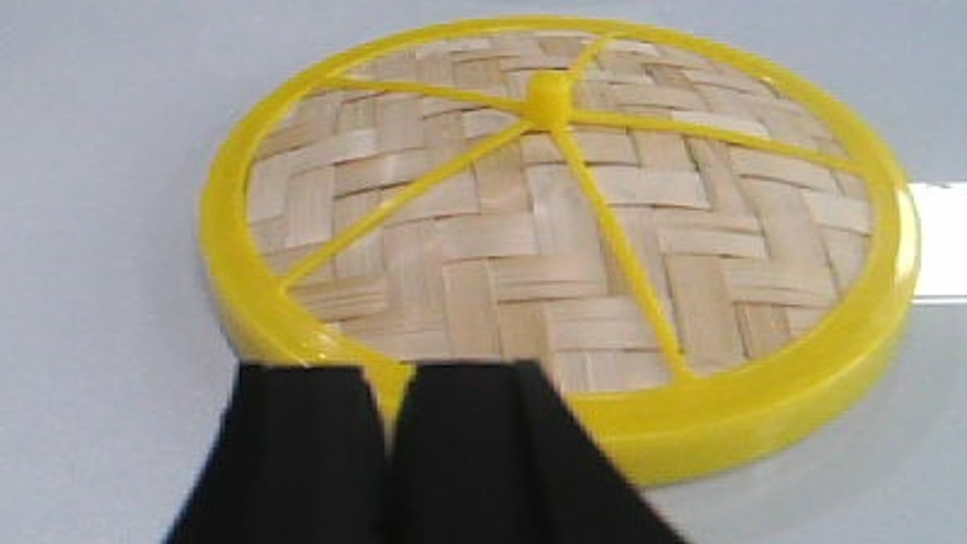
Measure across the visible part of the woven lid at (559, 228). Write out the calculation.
Physical size ≈ 21.5 cm
Opposite edges: (232, 137), (898, 324)
Size in pixels = √((898 − 232)² + (324 − 137)²) = 692 px
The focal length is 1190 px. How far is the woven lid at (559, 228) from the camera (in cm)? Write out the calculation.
Depth = focal length × physical size ÷ size in pixels = 1190 × 21.5 ÷ 692 = 37.0 cm
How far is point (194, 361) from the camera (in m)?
0.35
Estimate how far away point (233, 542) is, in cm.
8.6
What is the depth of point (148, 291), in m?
0.38
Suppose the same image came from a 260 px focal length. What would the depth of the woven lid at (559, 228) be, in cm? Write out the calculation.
Depth = focal length × physical size ÷ size in pixels = 260 × 21.5 ÷ 692 = 8.1 cm
